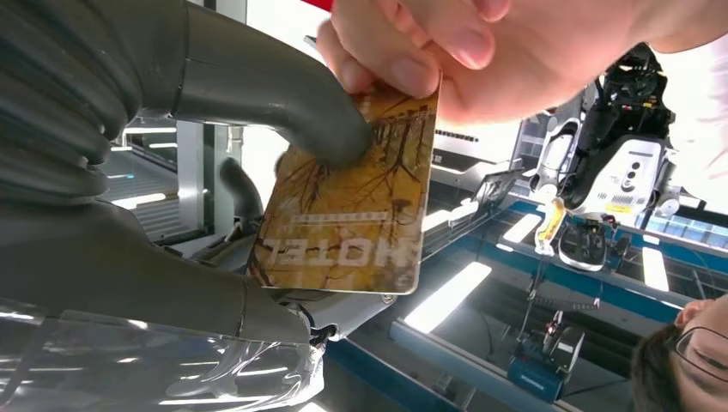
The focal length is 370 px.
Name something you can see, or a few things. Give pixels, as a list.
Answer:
- yellow-brown room key card (352,215)

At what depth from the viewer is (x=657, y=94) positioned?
1615 mm
